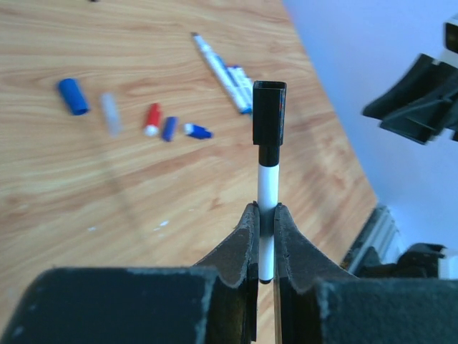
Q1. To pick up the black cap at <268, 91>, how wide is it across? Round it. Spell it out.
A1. one centimetre

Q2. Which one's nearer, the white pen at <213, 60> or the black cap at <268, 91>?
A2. the black cap

